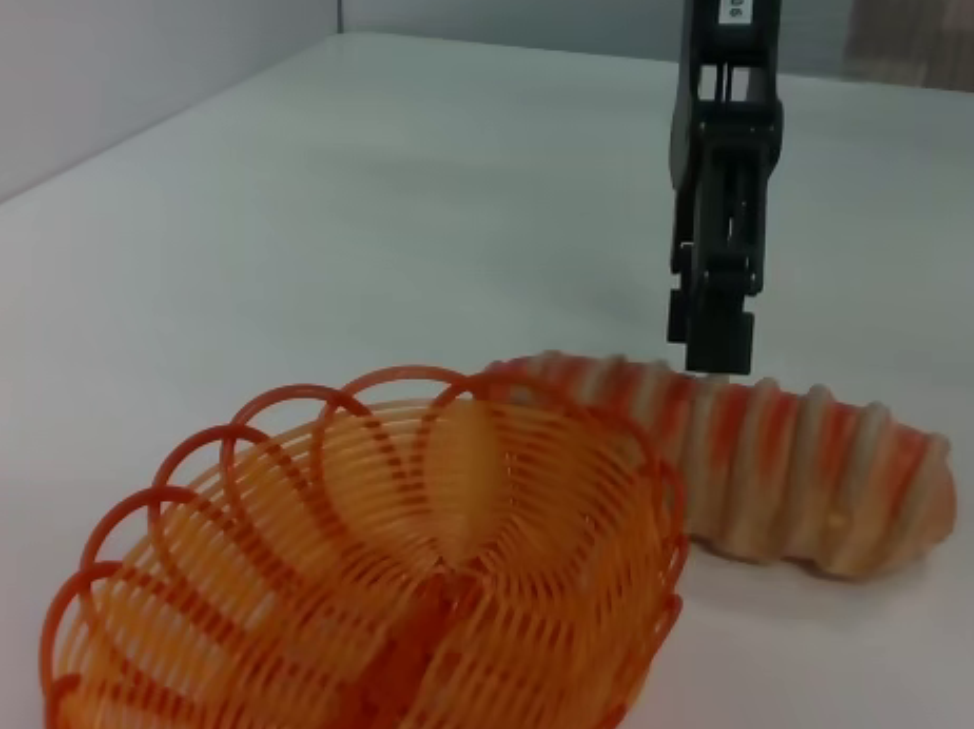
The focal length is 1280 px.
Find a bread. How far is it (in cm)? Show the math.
Pixel: (776, 454)
Edges: (702, 543), (734, 382)
Size in the image = √((734 - 702)² + (543 - 382)²) = 164 px
Real size ≈ 4.9 cm
Distance from the camera = focal length · real size / size in the image = 1280 · 4.9 / 164 = 38.2 cm
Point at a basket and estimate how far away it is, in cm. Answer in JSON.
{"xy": [378, 588], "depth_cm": 33.9}
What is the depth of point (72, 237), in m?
0.58
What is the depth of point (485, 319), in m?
0.50
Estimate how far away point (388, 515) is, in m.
0.36
